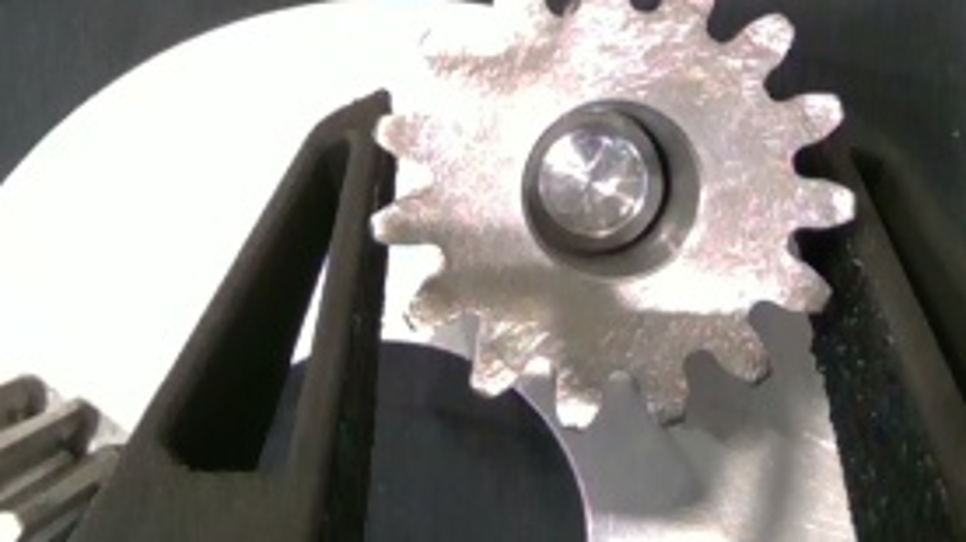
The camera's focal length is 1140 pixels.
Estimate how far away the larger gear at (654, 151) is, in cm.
9.9
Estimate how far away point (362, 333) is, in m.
0.096
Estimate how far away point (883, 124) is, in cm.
14.8
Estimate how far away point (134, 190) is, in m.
0.156
